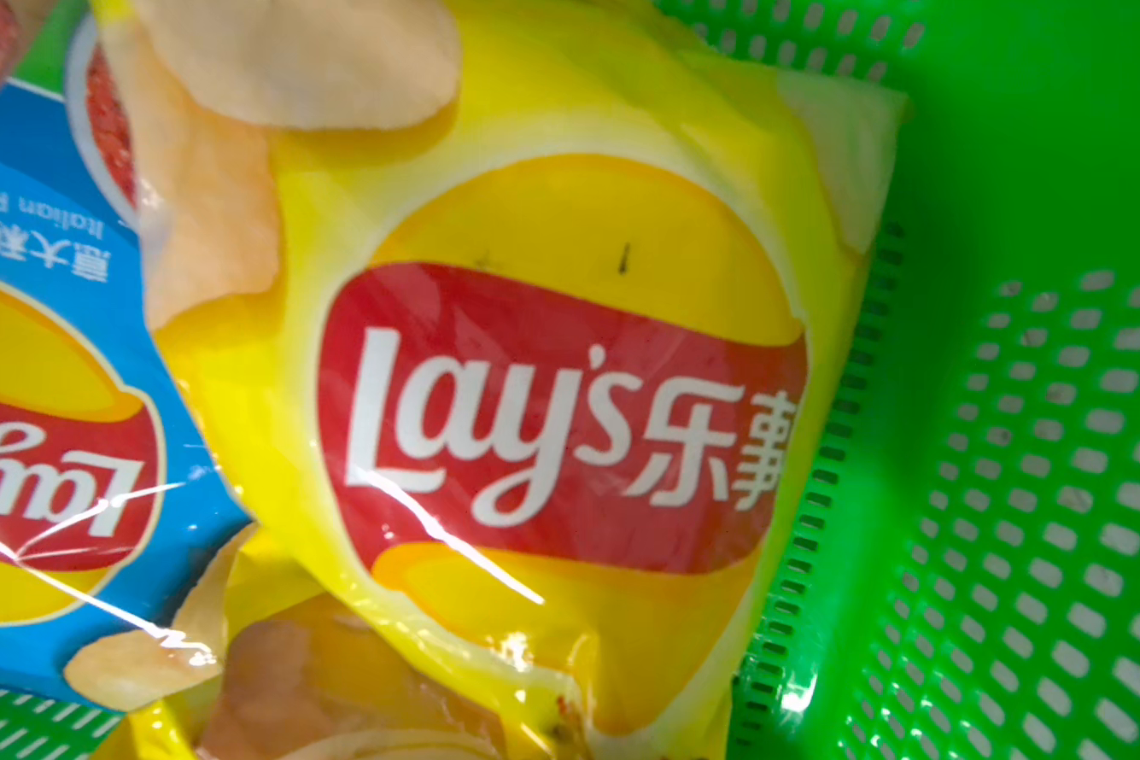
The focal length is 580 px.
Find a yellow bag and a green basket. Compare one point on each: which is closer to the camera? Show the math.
Yellow bag: pixel (510, 229), depth ≈ 7.6 cm
Green basket: pixel (1096, 656), depth ≈ 10.1 cm
Depths: 7.6 < 10.1
Answer: yellow bag
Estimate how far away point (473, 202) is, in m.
0.075
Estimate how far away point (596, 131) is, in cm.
7.6
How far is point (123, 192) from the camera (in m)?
0.114
